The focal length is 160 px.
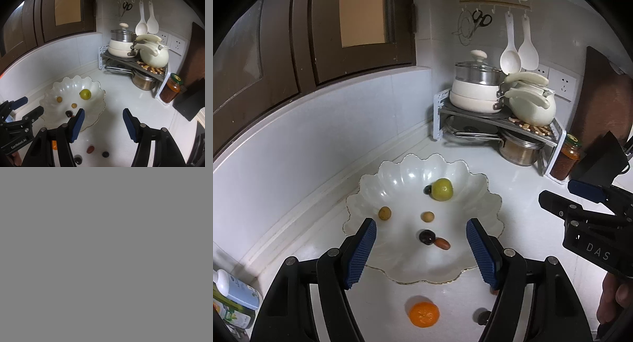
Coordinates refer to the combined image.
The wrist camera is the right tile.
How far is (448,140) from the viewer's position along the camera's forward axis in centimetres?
55.8

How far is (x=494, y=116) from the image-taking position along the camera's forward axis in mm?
402

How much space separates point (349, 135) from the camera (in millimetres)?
337

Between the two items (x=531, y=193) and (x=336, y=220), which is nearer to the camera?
(x=336, y=220)

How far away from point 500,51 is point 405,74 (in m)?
0.33

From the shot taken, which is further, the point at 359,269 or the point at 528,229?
the point at 528,229

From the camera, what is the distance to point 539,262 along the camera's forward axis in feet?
0.20

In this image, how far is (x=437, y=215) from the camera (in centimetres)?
32.5

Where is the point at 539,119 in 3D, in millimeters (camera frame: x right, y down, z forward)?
(334, -166, 340)

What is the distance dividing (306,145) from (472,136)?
423 millimetres

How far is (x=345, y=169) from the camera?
0.36 meters

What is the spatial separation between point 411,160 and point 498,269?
32.7cm

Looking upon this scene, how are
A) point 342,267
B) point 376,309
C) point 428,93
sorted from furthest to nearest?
point 428,93, point 376,309, point 342,267

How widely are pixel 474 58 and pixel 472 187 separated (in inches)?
14.79

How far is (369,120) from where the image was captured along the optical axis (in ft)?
1.20

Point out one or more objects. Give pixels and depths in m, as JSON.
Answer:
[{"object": "green fruit", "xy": [441, 189], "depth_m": 0.325}, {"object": "orange", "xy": [424, 313], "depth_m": 0.166}, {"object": "scalloped bowl", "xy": [485, 207], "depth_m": 0.292}]

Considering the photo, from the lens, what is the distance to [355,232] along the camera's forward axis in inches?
9.56

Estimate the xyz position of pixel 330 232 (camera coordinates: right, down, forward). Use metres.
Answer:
(-0.198, 0.118, 0.300)
